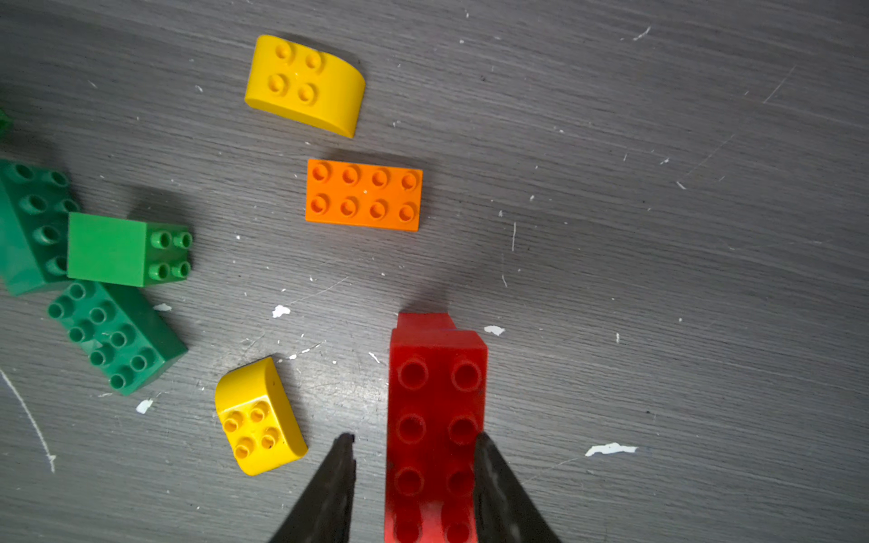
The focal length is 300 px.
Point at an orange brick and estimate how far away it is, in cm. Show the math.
Pixel: (364, 195)
Endpoints: (306, 189), (421, 201)
Size in pixels = sqrt((421 - 306)**2 + (201 - 189)**2) = 116 px
Actual size ~ 6.1 cm
Distance = focal length * actual size / size in pixels = 300 * 6.1 / 116 = 15.8 cm
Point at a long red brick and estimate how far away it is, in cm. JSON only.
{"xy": [437, 399], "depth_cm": 9.1}
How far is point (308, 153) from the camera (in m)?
0.180
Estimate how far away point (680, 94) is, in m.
0.179
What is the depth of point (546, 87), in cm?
17.8
